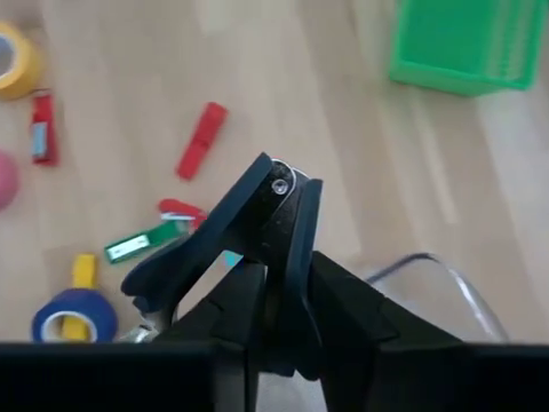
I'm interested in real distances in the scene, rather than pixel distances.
Between the spot at pixel (84, 127) and the spot at pixel (518, 284), what's the distance? Roughly is fine. Write numbers in words.
Answer:
Forty-two centimetres
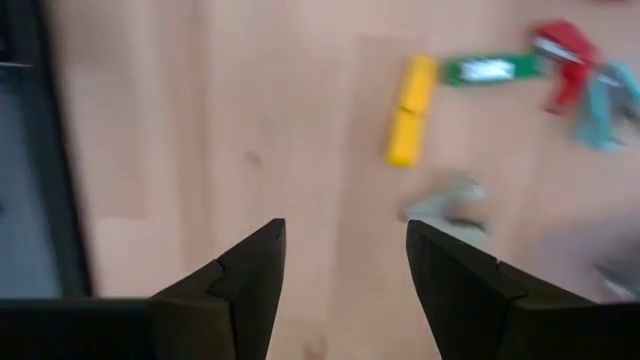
Between the spot at pixel (369, 246) and the spot at pixel (550, 217), what's the distance? Roughly is fine. Write numbers in words.
Answer:
Fourteen centimetres
